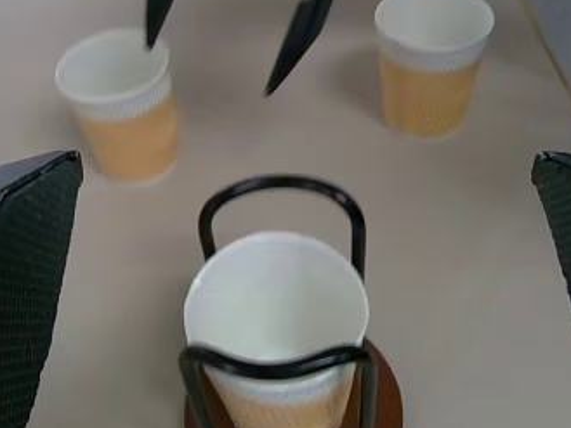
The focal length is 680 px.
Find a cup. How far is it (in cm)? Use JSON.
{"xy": [431, 26], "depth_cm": 43.8}
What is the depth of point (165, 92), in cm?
40.8
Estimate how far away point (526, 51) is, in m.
0.496
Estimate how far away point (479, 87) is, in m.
0.473
